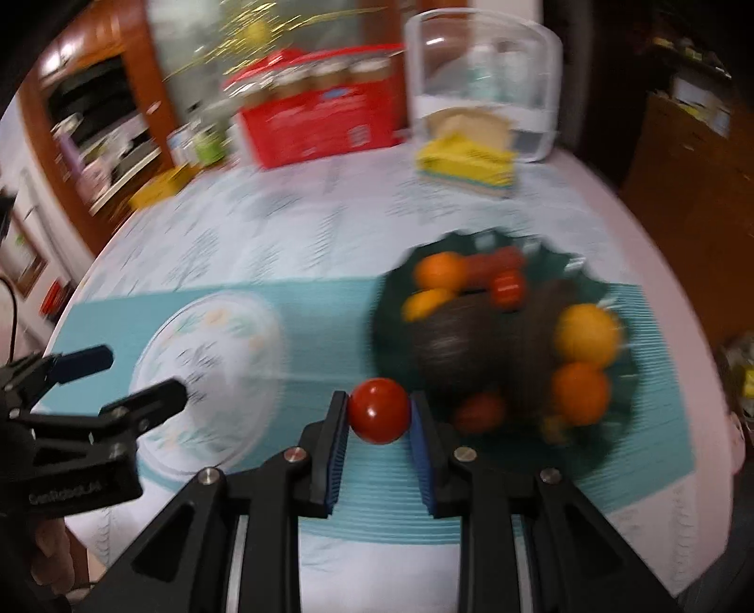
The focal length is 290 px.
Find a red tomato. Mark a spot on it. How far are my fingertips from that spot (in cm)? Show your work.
Where the fingertips would meet: at (380, 403), depth: about 12.9 cm
Red tomato: at (380, 410), depth: about 10.9 cm
Ahead = object depth - fingertip depth = 10.9 - 12.9 = -2.0 cm
Right of the fingertips: about 0.0 cm
Down from the fingertips: about -0.3 cm
Straight-line distance = sqrt(ahead^2 + right^2 + down^2) = sqrt((-2.0)^2 + 0.0^2 + (-0.3)^2) = 2.0 cm
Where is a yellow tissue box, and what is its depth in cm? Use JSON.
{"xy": [467, 161], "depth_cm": 33.1}
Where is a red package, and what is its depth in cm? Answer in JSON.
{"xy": [321, 123], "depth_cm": 42.0}
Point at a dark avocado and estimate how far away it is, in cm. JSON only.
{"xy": [450, 344], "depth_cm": 17.0}
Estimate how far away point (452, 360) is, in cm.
16.9
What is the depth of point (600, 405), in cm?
14.7
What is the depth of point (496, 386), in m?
0.178
